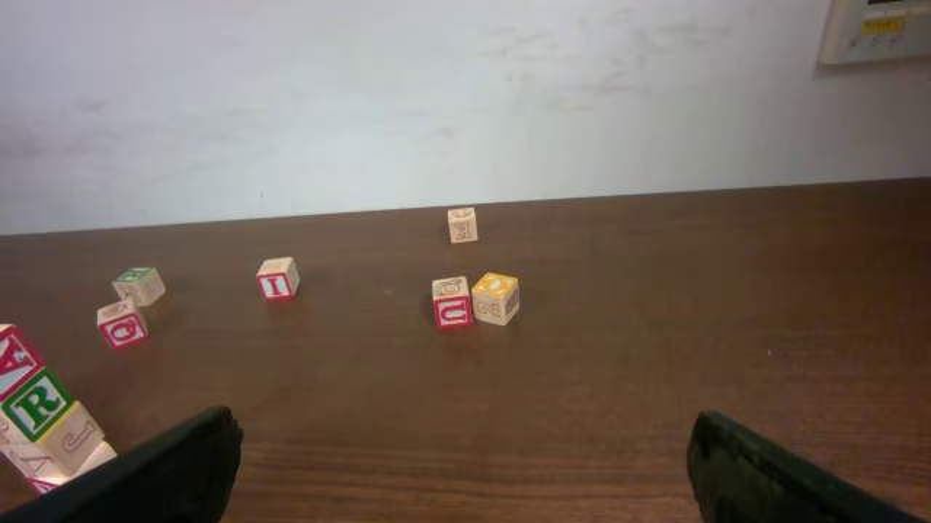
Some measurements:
**Question:** Looking at a transparency of this image from its reverse side, is the pale beige block at (140,285) to the right or left?
[A] left
[B] right
**Answer:** [B]

**Question:** Tallying items from right to left across the image, does the pale beige block at (140,285) get tallied before the wooden block at (496,291)?
[A] no
[B] yes
**Answer:** [A]

